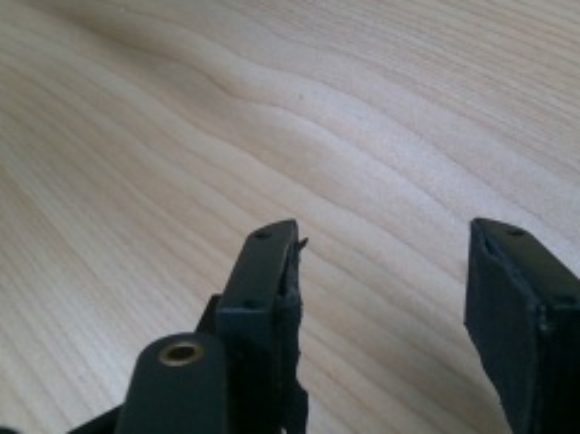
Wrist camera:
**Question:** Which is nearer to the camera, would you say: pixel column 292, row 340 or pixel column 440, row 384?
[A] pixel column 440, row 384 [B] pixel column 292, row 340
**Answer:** B

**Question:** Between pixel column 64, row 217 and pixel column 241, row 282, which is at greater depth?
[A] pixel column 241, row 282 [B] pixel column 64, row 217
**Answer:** B

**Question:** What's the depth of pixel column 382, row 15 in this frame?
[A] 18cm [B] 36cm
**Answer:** A

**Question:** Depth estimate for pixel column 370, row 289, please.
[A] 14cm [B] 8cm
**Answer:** A

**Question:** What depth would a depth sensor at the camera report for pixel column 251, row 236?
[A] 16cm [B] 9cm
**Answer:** B

